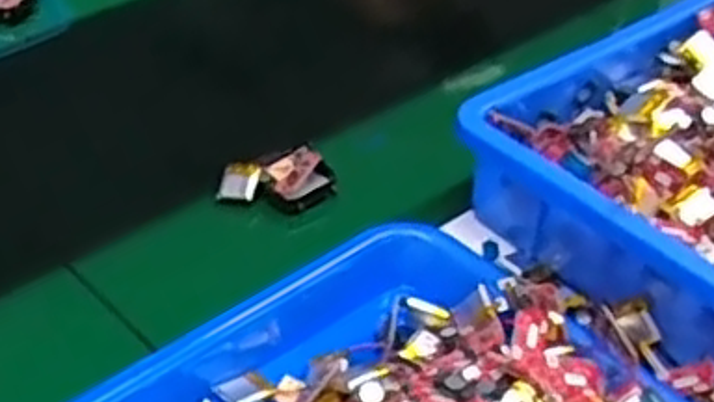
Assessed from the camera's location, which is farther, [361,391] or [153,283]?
[153,283]

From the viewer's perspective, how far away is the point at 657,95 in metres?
0.558

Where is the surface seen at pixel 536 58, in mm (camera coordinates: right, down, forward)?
(235, -187, 1462)

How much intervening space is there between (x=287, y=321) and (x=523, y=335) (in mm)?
111

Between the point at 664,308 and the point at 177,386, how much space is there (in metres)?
0.213

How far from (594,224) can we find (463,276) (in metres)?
0.060

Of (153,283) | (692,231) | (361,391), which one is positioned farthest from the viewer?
(153,283)

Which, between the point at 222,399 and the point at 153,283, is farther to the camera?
the point at 153,283

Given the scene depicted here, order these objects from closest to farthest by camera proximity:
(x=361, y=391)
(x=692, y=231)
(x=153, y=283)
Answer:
1. (x=361, y=391)
2. (x=692, y=231)
3. (x=153, y=283)

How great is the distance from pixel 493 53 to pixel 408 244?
980 millimetres

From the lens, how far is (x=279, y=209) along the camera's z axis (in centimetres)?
55.7

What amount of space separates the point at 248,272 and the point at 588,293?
17.2cm

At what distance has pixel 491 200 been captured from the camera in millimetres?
539

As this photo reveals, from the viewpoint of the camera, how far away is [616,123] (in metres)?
0.554

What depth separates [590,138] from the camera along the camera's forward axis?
555 millimetres

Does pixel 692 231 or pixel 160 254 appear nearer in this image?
pixel 692 231

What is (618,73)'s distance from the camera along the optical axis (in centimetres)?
59.5

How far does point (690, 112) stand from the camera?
554 mm

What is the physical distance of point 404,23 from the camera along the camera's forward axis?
4.750ft

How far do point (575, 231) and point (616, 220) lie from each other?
3.0 centimetres

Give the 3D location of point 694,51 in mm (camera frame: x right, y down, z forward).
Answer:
(172, -76, 577)

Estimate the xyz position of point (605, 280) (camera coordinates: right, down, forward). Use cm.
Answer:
(11.2, 3.6, 49.8)

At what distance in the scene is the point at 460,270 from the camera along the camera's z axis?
489mm
